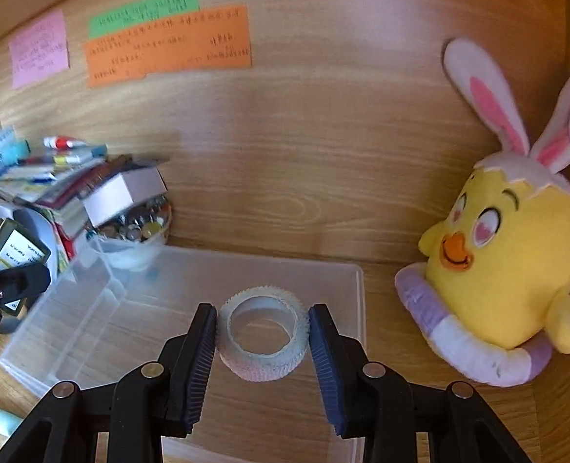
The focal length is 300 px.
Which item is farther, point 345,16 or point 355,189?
point 355,189

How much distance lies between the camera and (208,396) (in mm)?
213

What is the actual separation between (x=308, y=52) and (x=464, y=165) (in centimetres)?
18.6

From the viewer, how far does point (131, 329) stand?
0.260 m

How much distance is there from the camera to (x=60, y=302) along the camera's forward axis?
215mm

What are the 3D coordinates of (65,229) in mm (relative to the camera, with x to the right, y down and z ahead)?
(-252, -5, 282)

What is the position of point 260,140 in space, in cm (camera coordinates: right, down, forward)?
(-2.4, -9.3, 29.6)

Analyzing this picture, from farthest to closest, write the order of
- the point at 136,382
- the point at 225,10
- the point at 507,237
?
the point at 225,10
the point at 507,237
the point at 136,382

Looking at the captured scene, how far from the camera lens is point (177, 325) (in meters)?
0.271

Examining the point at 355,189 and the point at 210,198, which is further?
the point at 210,198

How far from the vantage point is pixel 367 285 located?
1.048ft

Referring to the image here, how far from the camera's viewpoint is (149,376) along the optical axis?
67 millimetres

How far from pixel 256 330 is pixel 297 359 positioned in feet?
0.555

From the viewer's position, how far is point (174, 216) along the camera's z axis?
1.211 feet

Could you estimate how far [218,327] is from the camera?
0.373ft

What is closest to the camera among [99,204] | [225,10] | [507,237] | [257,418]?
[507,237]

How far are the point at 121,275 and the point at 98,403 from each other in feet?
0.869

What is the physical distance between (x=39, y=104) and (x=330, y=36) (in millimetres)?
405

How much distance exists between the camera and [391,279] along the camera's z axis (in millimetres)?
325

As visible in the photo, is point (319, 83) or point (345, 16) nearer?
point (345, 16)

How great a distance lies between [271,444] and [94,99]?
1.345 feet

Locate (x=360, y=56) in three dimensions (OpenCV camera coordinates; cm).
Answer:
(7.0, -15.4, 23.0)

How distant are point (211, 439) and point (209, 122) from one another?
0.295m
